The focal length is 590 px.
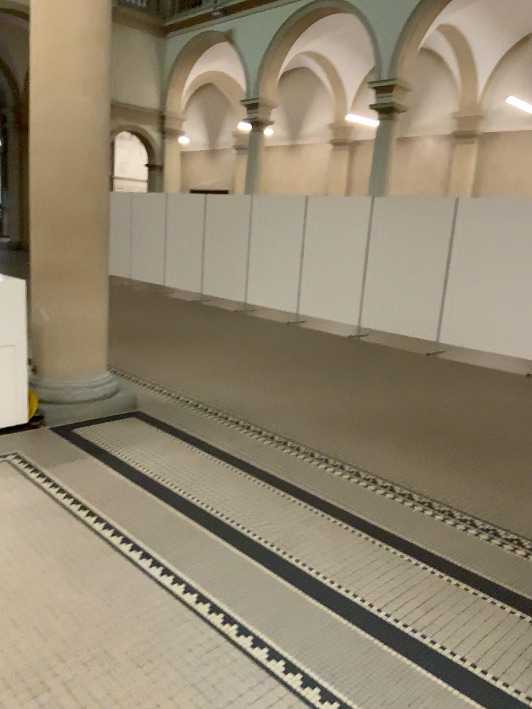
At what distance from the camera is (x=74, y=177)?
3.98 metres

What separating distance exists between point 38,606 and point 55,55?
331 cm

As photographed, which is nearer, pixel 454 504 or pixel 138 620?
pixel 138 620

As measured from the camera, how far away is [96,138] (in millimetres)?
3971

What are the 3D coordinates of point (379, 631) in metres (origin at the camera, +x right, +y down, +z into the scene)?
(0.42, 1.04, 2.21)

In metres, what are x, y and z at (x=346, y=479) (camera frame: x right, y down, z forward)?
(0.48, 0.77, 3.59)

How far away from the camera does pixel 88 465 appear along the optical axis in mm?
3473

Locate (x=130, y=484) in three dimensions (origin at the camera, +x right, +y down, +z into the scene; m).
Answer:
(-0.75, 0.73, 3.26)

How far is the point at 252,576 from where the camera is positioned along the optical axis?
250 centimetres

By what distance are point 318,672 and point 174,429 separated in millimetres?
2419

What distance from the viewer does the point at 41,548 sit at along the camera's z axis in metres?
2.61

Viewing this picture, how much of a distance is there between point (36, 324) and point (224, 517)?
2.08 m

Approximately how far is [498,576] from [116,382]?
124 inches

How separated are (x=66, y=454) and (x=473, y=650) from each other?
8.18 feet

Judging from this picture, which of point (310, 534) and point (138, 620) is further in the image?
point (310, 534)

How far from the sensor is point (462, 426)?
15.2 feet

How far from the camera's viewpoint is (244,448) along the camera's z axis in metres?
3.95

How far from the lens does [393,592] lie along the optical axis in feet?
8.07

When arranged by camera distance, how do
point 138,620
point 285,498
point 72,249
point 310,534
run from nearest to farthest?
point 138,620
point 310,534
point 285,498
point 72,249

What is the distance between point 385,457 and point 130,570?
2.04m

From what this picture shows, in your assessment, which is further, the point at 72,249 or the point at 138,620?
the point at 72,249

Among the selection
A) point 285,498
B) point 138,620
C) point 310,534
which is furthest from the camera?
point 285,498

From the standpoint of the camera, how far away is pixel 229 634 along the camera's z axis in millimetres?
2137
